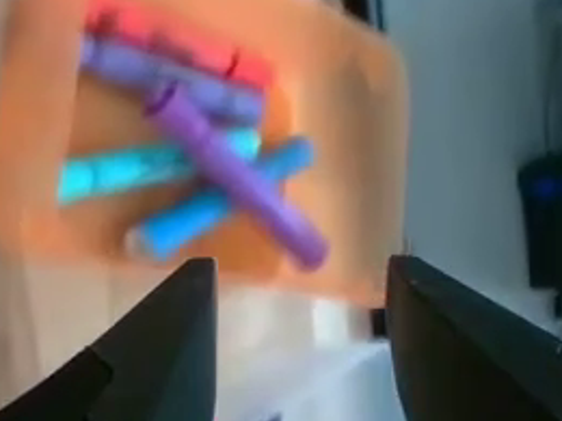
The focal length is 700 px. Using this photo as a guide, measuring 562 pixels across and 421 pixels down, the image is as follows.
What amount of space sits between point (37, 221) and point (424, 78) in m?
1.986

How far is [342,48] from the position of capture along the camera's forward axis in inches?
13.30

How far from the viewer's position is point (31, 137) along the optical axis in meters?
0.223

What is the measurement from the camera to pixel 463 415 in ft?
0.281

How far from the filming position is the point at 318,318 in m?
0.392

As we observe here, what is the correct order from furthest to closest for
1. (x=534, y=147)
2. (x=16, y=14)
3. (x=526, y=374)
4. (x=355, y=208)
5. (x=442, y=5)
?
(x=534, y=147) > (x=442, y=5) > (x=355, y=208) > (x=16, y=14) > (x=526, y=374)

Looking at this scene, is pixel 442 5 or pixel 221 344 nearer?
pixel 221 344

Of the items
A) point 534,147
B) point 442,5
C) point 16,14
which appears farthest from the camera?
point 534,147

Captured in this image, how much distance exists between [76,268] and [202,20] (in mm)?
122

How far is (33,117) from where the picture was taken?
8.84 inches

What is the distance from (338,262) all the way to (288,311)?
0.037 m

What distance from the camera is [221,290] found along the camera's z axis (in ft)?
1.140

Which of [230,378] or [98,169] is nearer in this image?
[98,169]

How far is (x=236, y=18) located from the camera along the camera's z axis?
30.9 cm

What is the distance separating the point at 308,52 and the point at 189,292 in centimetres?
26.8

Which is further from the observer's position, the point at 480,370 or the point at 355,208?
the point at 355,208

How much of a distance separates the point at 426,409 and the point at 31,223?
0.151 metres

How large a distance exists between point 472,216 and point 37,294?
2.085m

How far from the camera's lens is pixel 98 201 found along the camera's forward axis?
0.945 ft

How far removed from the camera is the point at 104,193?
0.290 meters

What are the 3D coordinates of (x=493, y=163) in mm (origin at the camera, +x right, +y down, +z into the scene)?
(709, -162, 2378)

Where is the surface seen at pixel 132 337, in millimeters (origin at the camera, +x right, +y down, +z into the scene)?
(-17, 14, 80)

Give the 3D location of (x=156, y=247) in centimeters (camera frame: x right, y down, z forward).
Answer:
(-5.2, 1.5, 28.9)
